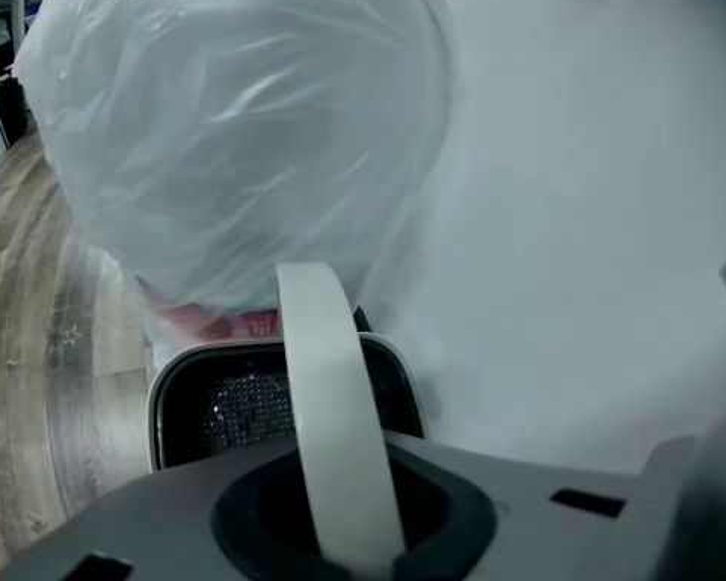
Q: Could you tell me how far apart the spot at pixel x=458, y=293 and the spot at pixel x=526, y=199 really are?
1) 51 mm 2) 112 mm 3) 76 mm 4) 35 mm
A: 2)
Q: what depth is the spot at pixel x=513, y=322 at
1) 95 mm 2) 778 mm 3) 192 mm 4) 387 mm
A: 3)
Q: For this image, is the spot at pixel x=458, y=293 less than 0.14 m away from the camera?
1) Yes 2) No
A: 2)
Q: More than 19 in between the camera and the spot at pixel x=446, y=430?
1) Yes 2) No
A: 2)
